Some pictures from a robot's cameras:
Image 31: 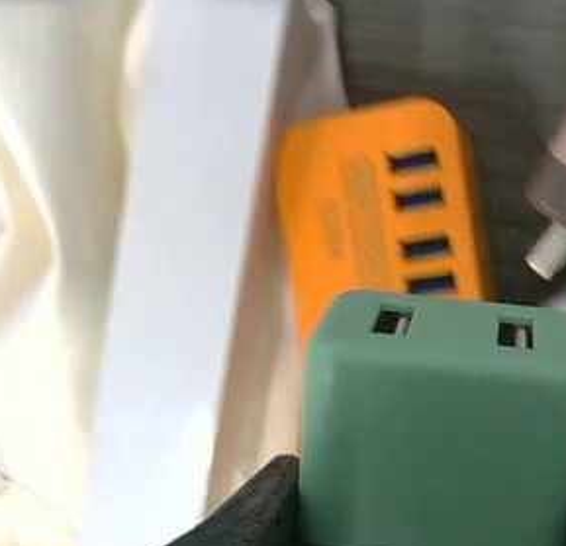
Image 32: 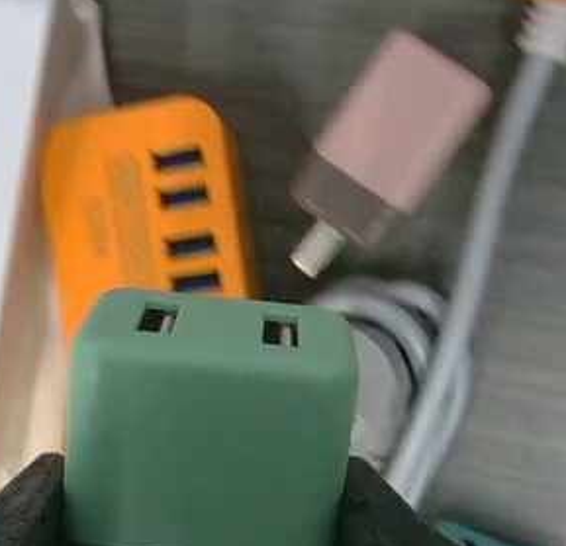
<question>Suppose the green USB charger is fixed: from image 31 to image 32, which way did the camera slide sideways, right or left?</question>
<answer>Right.</answer>
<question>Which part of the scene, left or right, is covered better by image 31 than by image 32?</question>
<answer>Left.</answer>
